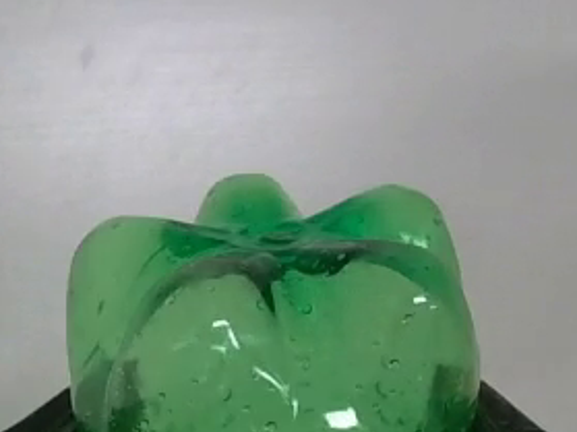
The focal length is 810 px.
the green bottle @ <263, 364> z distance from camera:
0.100 metres
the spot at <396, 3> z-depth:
0.359 metres
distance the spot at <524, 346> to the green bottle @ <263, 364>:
0.303 metres
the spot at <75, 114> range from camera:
0.307 metres
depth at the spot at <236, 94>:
0.330 metres
